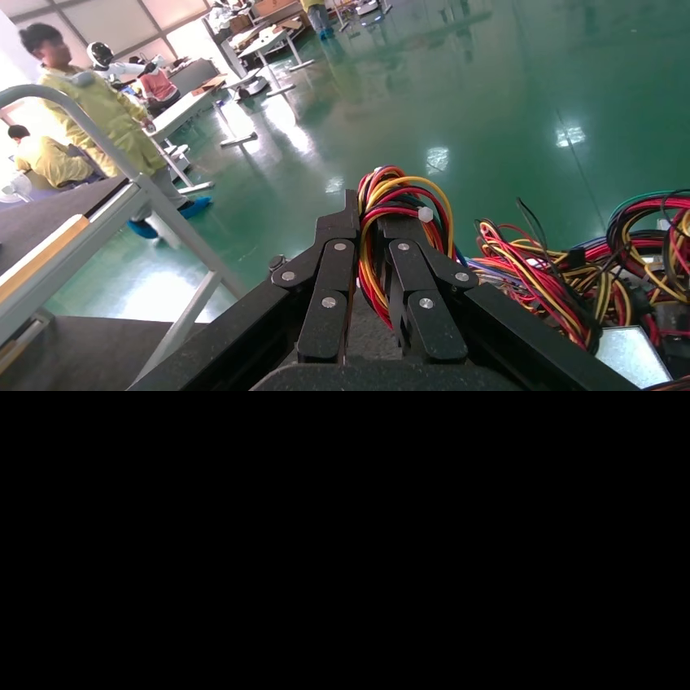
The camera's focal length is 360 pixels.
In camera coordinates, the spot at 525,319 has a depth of 9.0 cm.
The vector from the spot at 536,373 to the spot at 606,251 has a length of 26.9 cm.
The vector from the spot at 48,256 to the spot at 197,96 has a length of 340.4 cm.
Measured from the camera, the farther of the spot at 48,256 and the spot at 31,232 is the spot at 31,232.
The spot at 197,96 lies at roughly 364.6 cm from the camera.
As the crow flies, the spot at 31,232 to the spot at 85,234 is 20.6 cm.
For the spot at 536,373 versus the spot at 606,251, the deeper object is the spot at 606,251.
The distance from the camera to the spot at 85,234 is 66.5 cm.
